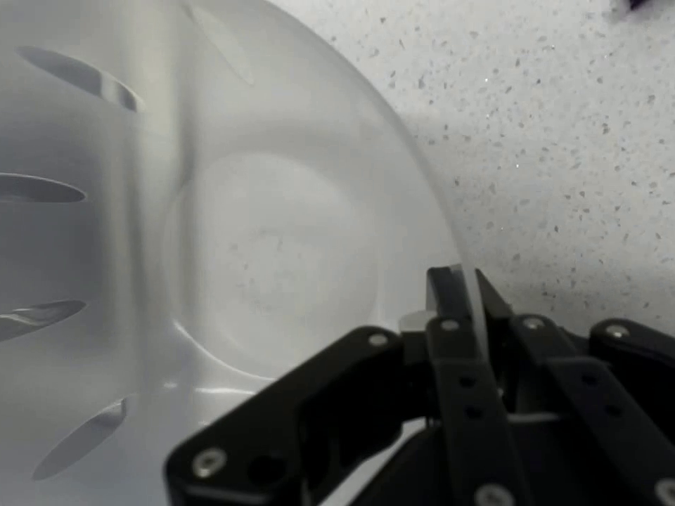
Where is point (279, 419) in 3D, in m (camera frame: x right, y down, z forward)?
(-0.011, 0.030, 0.095)

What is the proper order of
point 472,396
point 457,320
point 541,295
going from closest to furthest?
point 472,396
point 457,320
point 541,295

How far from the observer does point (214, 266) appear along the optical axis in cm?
25.1

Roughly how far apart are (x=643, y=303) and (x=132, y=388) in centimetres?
23.8

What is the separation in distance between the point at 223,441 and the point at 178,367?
17.5 cm

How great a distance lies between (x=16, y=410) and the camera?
8.25 inches

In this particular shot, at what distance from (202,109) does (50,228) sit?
8.1 centimetres

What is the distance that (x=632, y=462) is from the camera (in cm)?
7.3

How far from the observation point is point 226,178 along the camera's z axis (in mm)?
233

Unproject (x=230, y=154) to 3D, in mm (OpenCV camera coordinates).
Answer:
(-46, -43, 225)

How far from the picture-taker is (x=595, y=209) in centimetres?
22.2

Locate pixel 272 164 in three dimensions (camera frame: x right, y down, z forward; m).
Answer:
(-0.028, -0.039, 0.224)

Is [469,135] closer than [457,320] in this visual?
No

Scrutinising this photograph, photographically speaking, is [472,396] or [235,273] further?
[235,273]

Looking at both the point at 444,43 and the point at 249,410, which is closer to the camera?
the point at 249,410

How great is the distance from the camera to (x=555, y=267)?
23.3 centimetres

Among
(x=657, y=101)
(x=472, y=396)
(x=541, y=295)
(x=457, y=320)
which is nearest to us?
(x=472, y=396)

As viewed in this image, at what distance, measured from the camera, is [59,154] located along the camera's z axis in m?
0.207

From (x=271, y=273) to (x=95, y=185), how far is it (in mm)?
84

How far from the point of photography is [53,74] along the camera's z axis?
184 mm

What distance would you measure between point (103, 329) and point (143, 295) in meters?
0.023

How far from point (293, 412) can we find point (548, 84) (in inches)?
7.18

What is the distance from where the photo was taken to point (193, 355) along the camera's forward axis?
258 millimetres
